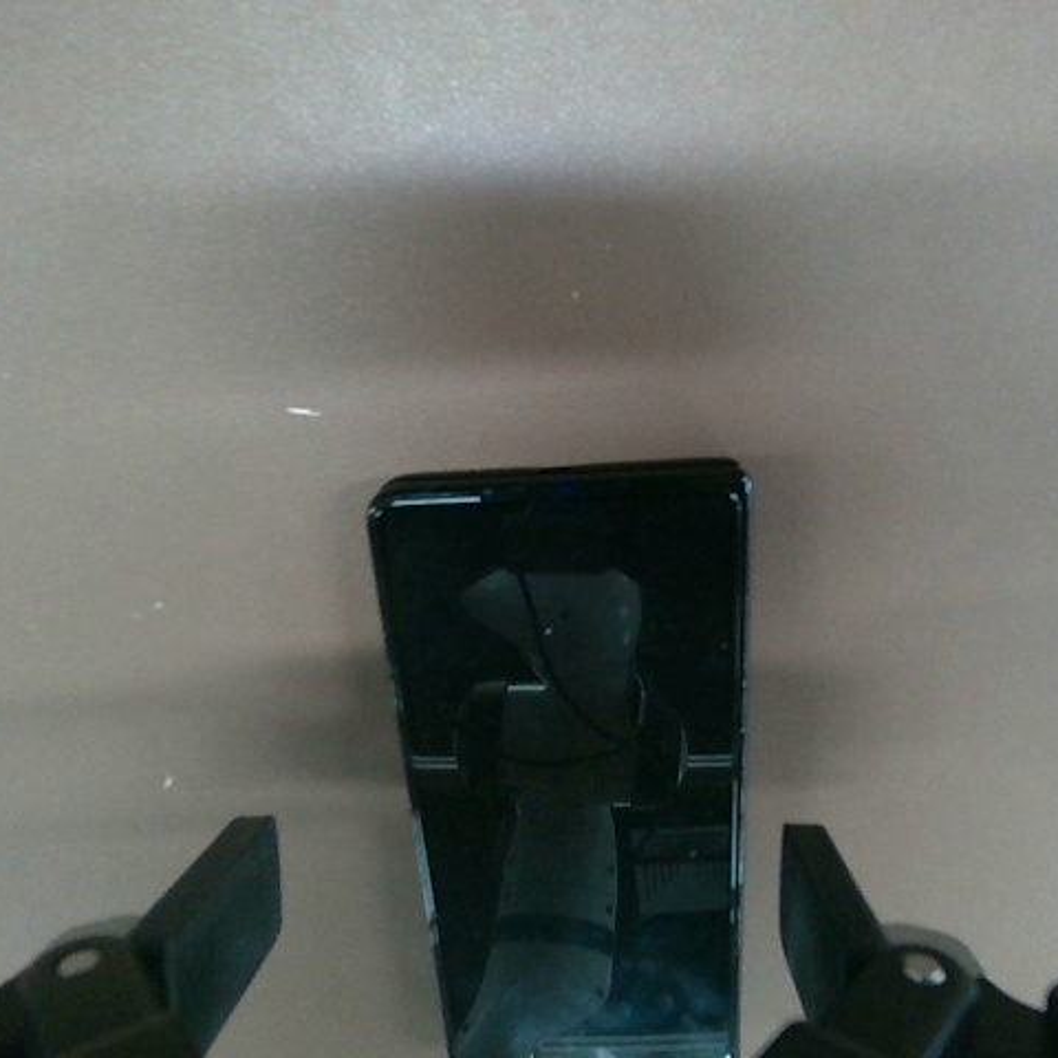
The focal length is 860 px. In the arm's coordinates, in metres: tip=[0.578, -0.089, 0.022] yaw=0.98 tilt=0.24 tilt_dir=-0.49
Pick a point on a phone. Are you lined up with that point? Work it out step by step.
Phone: pixel (560, 605)
Where the gripper would land: (538, 809)
Offset right in the picture ≈ 0.006 m
Offset up in the picture ≈ 0.045 m
Picture right, in the arm's axes = (cos(yaw), sin(yaw)) = (cos(0.98), sin(0.98)) = (0.557, 0.830)
Picture up, in the arm's axes = (-sin(yaw), cos(yaw)) = (-0.830, 0.557)
Move = offset right · picture right + offset up · picture up = 0.006 · (0.557, 0.830) + 0.045 · (-0.830, 0.557) = (-0.034, 0.030) m
New position = tip + move = (0.578, -0.089) + (-0.034, 0.030) = (0.544, -0.059) m
Length of the move = √((-0.034)² + 0.030²) = 0.045 m
Lined up (within 0.02 m)? 0.045 ≥ 0.02, so no
